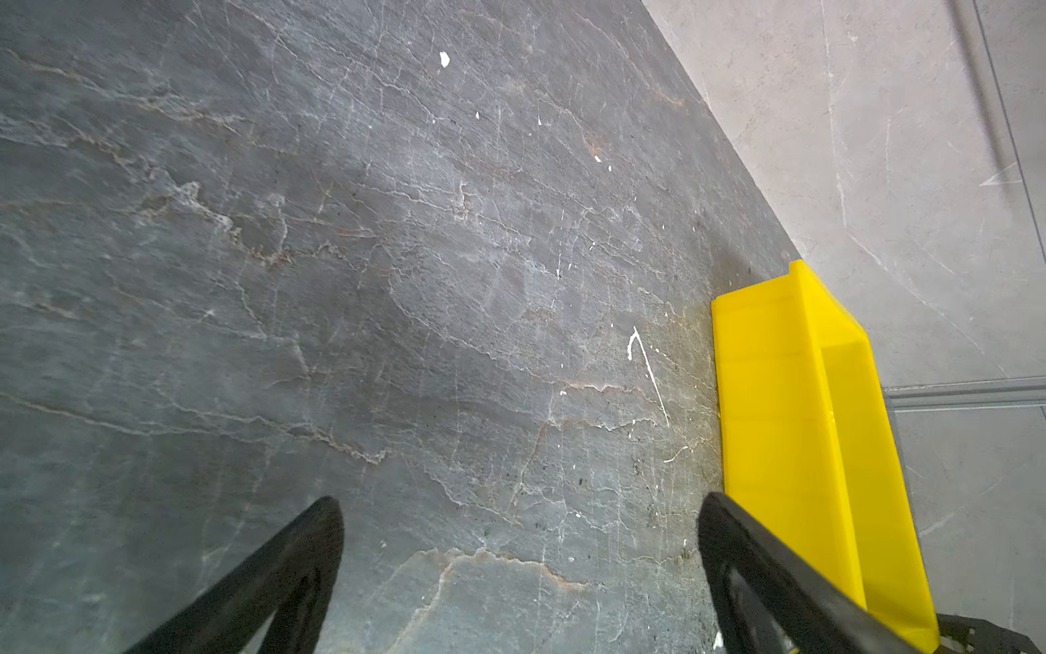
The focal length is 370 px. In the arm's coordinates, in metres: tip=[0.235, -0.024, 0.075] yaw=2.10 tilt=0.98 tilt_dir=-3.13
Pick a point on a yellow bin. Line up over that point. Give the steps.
Yellow bin: pixel (812, 464)
Where the gripper would land: (415, 504)
Error right in the image ≈ 0.241 m
Error up in the image ≈ 0.010 m
Image right, in the arm's axes = (cos(yaw), sin(yaw)) = (cos(2.10), sin(2.10)) = (-0.505, 0.863)
Image up, in the arm's axes = (-sin(yaw), cos(yaw)) = (-0.863, -0.505)
Move = error right × image right + error up × image up = 0.241 × (-0.505, 0.863) + 0.010 × (-0.863, -0.505) = (-0.130, 0.203) m
New position = tip + move = (0.235, -0.024) + (-0.130, 0.203) = (0.105, 0.179) m
Length of the move = √((-0.130)² + 0.203²) = 0.241 m
Lined up already (within 0.02 m)? 0.241 ≥ 0.02, so no
